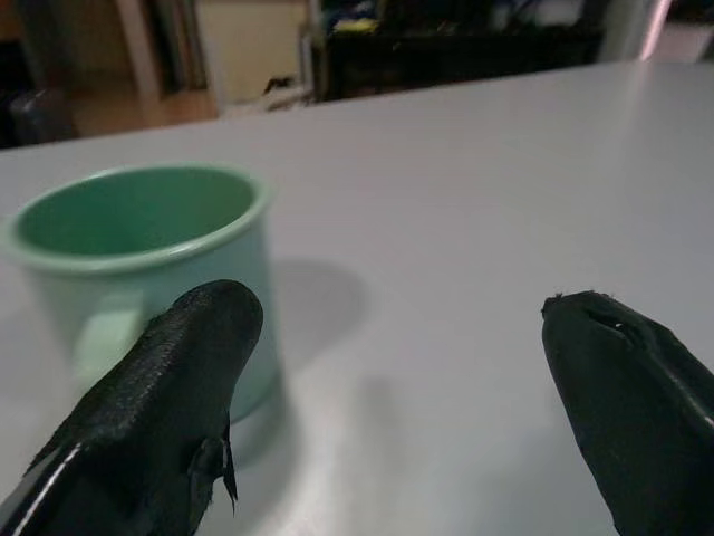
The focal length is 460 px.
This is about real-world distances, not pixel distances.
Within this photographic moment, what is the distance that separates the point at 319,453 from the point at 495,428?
71mm

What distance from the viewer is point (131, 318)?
0.12m

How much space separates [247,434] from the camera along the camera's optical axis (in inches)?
7.10

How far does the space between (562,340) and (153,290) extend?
10.5 cm

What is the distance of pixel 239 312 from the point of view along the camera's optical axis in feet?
0.29

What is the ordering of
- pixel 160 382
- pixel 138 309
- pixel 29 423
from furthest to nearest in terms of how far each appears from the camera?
pixel 29 423 → pixel 138 309 → pixel 160 382

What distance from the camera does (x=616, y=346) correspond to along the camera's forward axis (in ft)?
0.24

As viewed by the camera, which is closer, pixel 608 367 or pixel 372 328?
pixel 608 367

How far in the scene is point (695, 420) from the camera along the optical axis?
0.06 metres

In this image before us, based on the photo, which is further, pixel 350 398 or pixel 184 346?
pixel 350 398

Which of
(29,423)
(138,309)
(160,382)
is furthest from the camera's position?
(29,423)

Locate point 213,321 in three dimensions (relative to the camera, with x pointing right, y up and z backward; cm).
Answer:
(-2.6, -0.8, -8.0)

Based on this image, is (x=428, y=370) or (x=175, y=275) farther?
(x=428, y=370)

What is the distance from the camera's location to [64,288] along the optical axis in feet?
0.42

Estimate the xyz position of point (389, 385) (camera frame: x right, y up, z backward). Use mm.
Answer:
(14, -50, -203)

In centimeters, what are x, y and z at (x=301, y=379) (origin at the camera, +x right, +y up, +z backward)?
(-2.6, -4.8, -20.6)

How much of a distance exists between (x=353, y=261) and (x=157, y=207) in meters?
0.12

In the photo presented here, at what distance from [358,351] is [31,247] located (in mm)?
138

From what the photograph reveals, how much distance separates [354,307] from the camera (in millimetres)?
249

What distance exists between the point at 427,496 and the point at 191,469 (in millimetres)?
117

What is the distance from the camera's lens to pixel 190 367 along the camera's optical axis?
2.71 inches

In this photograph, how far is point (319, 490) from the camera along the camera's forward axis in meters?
0.16
